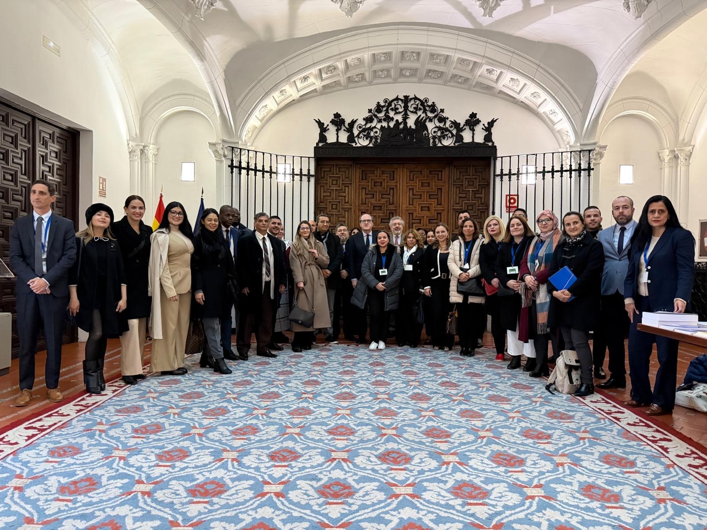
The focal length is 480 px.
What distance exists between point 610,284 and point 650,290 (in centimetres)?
77

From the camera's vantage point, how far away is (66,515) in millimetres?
1896

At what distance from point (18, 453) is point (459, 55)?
746cm

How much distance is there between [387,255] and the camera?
19.0 ft

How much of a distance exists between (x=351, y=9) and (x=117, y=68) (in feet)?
11.4

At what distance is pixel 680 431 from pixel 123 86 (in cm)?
771

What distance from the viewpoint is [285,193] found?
8797mm

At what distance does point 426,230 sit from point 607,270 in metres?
4.79

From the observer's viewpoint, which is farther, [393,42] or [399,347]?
[393,42]

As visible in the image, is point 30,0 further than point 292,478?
Yes

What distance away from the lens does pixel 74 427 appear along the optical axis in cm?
292

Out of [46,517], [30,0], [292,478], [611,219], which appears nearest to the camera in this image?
[46,517]

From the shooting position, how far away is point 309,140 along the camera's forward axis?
878 centimetres

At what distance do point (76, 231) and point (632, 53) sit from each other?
25.3 ft

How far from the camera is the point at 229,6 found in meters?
6.31

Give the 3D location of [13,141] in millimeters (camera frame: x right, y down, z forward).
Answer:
(-3554, -1296, 5051)

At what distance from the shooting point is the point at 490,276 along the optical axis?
4.90 m

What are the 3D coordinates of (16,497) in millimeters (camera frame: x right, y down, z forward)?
(-1421, 980, 2035)

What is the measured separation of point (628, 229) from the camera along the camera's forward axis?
161 inches

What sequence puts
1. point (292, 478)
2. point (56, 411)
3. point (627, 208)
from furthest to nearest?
point (627, 208)
point (56, 411)
point (292, 478)

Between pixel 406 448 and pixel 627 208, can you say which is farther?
pixel 627 208

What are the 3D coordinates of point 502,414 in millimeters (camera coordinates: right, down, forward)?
(997, 1006, 3240)

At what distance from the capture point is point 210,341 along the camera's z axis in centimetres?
445
